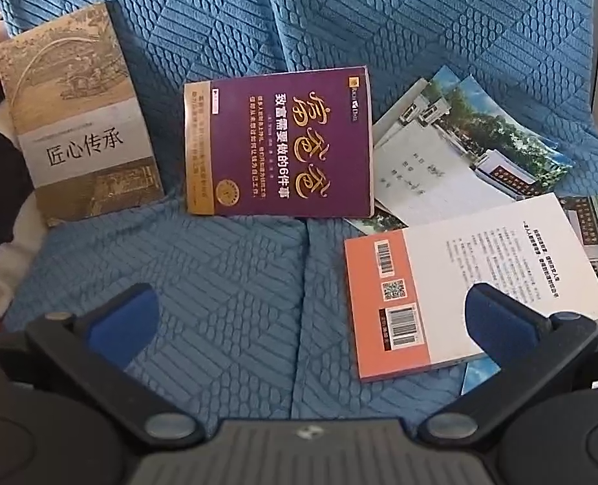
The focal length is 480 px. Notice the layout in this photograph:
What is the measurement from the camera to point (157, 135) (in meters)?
0.58

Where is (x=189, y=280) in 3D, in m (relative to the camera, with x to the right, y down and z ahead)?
(-0.109, 0.039, 0.473)

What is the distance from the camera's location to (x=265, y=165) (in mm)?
493

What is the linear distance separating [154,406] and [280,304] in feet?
1.21

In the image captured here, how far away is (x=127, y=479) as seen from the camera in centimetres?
5.0

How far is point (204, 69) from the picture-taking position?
0.52m

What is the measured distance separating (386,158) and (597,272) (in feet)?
0.80

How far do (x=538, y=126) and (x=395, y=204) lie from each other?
0.19 m

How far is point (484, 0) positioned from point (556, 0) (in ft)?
0.26

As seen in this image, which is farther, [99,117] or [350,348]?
[99,117]

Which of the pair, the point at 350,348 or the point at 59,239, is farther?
the point at 59,239

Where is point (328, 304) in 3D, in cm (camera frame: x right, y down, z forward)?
(2.5, 5.4, 41.6)

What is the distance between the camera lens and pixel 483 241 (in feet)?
1.31

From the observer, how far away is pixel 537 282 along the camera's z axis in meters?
0.35

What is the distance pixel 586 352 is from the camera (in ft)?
0.25

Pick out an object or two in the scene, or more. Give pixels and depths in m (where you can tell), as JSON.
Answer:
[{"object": "photo cards", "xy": [473, 142], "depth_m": 0.473}, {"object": "purple book", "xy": [282, 148], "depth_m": 0.483}, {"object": "orange-backed book", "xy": [460, 278]}, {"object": "tan book", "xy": [82, 116], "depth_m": 0.528}]

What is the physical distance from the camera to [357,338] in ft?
1.25
